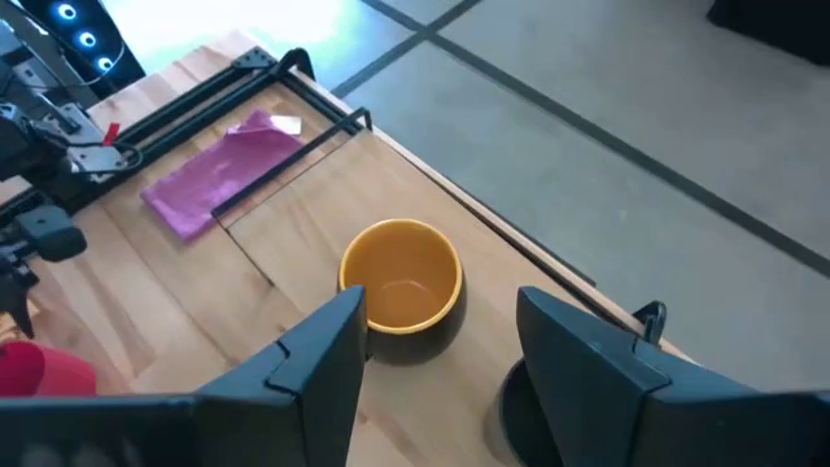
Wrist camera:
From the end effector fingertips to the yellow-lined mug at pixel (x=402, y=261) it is 25 cm.
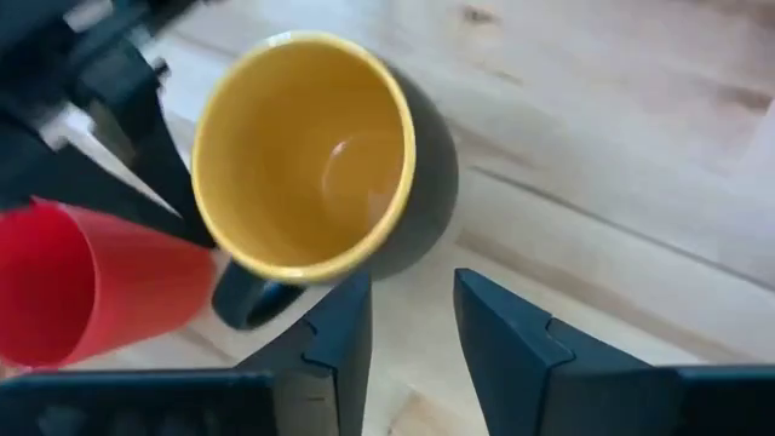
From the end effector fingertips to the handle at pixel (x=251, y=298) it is 9 cm.
